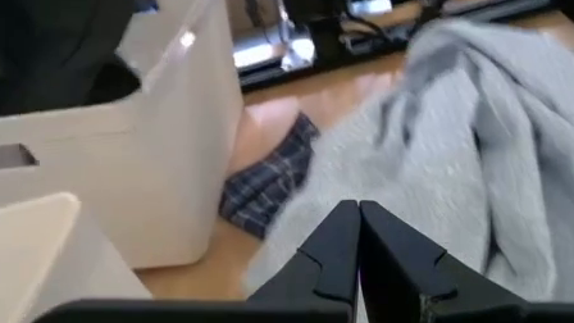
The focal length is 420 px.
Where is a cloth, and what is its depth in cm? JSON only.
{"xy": [259, 189], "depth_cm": 49.6}
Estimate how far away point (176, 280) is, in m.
0.441
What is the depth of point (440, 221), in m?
0.196
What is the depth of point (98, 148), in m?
0.340
